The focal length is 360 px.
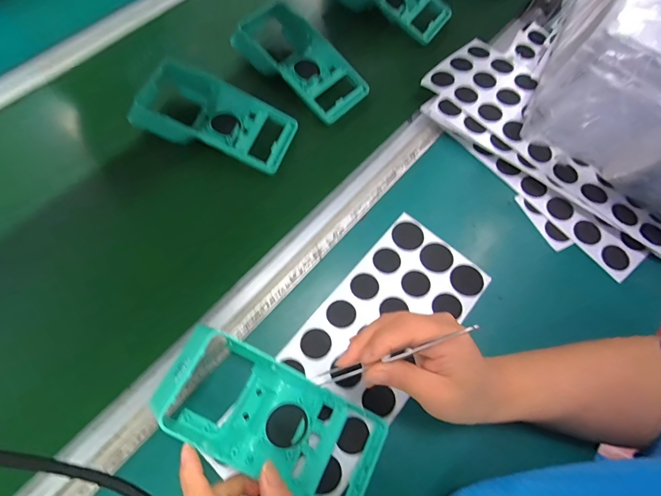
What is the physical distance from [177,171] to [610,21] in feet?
1.603

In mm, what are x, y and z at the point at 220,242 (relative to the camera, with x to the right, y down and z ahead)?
(-144, -7, 468)

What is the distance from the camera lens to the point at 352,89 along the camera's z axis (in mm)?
478

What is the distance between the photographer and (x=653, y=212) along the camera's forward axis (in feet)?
1.272

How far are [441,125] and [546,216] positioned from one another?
0.527ft

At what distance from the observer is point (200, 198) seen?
0.456m

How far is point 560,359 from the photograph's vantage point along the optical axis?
29.4cm

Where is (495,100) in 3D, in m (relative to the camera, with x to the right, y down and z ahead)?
(0.203, -0.181, 0.440)

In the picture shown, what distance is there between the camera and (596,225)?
0.394 m

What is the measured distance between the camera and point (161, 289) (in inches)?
18.52

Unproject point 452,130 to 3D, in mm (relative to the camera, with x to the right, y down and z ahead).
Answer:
(148, -142, 436)

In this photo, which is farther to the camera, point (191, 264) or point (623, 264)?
point (191, 264)

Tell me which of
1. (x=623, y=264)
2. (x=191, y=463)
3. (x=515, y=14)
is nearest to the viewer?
(x=191, y=463)

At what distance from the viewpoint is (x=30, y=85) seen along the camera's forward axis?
47.4 cm

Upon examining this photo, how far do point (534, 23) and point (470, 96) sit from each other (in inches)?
8.02

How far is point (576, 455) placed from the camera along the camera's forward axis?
0.932 feet

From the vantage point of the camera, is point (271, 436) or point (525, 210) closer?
point (271, 436)

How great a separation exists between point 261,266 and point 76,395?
295 mm

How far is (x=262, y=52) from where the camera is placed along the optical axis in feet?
1.466

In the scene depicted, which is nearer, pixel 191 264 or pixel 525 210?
pixel 525 210

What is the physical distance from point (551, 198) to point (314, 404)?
1.121ft

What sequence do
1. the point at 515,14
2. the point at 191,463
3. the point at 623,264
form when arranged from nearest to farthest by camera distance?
1. the point at 191,463
2. the point at 623,264
3. the point at 515,14

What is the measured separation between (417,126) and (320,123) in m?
0.123
